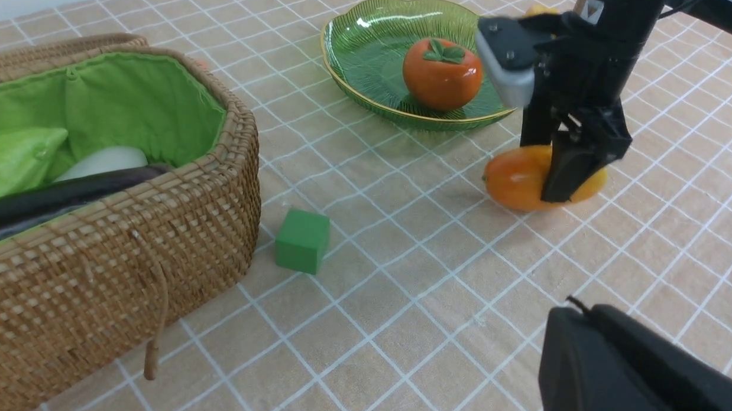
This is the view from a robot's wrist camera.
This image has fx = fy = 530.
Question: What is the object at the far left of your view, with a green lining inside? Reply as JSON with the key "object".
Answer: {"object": "wicker basket"}

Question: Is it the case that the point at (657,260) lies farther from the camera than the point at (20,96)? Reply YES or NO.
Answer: YES

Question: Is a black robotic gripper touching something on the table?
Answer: Yes, a black gripper is touching an orange object on the table.

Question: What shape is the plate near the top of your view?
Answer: The plate is round.

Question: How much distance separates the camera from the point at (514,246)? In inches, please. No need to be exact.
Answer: roughly 20 inches

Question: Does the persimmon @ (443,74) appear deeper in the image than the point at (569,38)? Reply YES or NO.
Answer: YES

